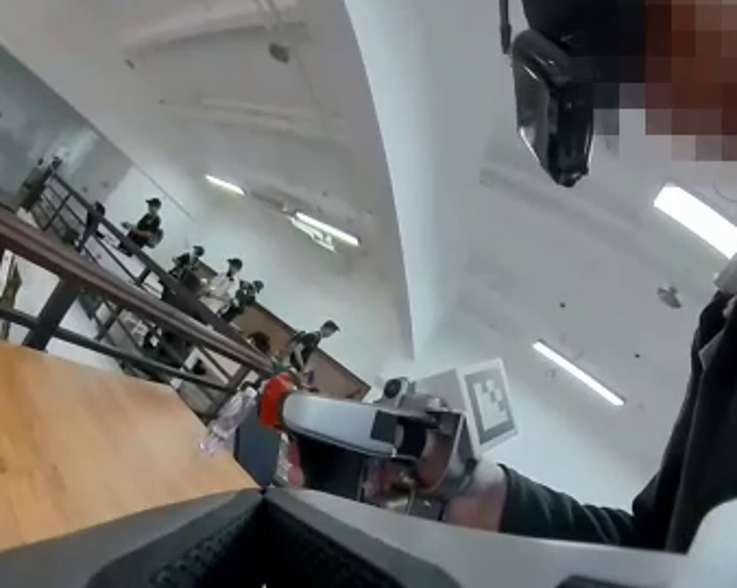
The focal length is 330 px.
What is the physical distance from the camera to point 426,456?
0.799 feet

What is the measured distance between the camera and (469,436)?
253 mm

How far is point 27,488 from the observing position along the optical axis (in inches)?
9.23

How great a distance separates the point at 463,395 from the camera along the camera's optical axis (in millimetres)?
265

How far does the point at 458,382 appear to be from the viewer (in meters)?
0.27

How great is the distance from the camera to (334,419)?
0.21m

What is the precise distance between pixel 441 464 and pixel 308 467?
0.334ft

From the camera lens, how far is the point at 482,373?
0.28 meters

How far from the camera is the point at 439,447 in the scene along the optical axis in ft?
0.81

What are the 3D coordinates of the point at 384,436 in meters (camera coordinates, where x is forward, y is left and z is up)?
(0.221, -0.015, -0.098)

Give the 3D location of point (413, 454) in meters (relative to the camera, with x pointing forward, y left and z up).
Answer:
(0.241, -0.038, -0.120)

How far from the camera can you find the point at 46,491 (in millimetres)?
261

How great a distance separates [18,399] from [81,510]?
24.5cm

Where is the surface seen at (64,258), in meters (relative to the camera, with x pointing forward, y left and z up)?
(0.508, 0.626, 0.097)
